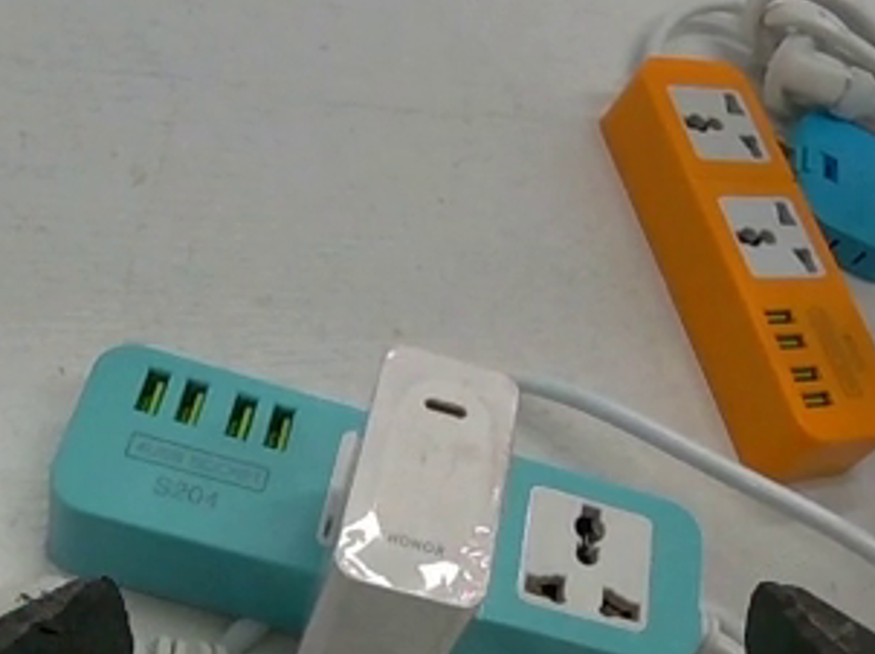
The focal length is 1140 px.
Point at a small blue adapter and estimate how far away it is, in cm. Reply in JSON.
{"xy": [859, 183], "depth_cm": 45.0}
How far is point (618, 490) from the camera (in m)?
0.300
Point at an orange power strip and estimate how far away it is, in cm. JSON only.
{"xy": [806, 400], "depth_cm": 36.5}
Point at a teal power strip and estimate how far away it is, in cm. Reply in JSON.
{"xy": [189, 473], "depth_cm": 26.2}
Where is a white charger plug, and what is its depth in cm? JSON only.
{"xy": [421, 513], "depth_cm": 21.0}
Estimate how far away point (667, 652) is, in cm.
27.8
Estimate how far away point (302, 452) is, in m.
0.275
